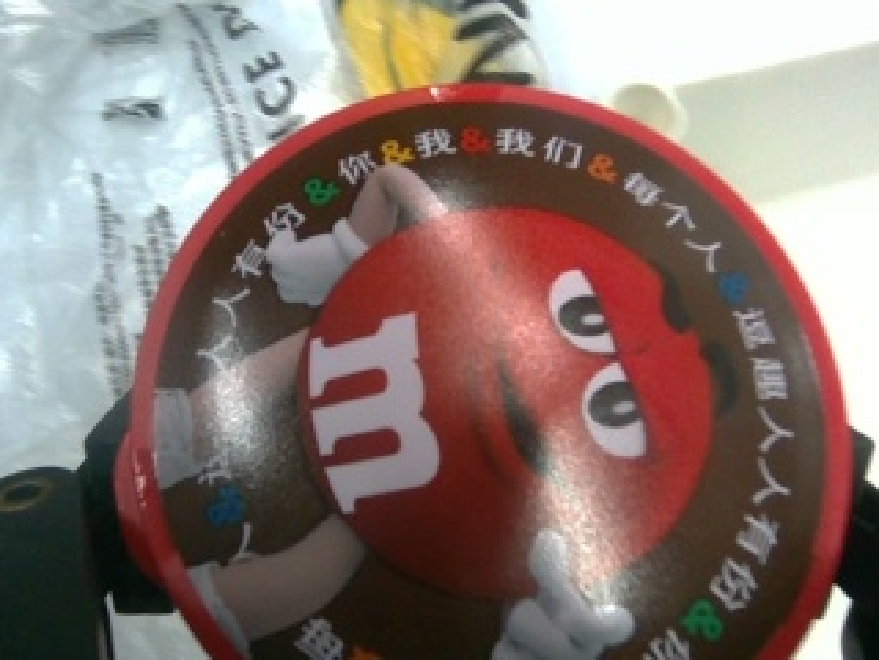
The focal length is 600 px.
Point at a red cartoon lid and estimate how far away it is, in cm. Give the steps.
Pixel: (484, 446)
Opposite edges: (138, 374), (832, 369)
Size in pixels = √((832 - 138)² + (374 - 369)²) = 694 px
Actual size ≈ 5.8 cm
Depth = focal length × actual size / size in pixels = 600 × 5.8 / 694 = 5.0 cm
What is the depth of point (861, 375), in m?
0.197
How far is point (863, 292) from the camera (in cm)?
20.6
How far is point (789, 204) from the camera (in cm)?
21.2
